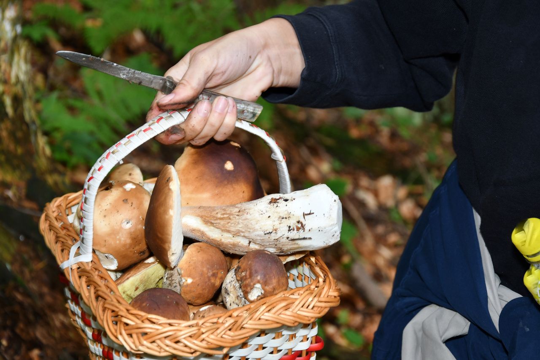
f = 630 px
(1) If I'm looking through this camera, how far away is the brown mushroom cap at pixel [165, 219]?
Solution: 57.9cm
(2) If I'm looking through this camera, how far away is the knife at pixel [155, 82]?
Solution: 61.2cm
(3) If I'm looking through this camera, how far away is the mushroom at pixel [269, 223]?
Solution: 61.7cm
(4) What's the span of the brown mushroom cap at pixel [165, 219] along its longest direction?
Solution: 9.3cm
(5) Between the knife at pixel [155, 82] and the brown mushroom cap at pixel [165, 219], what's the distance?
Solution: 13.5cm
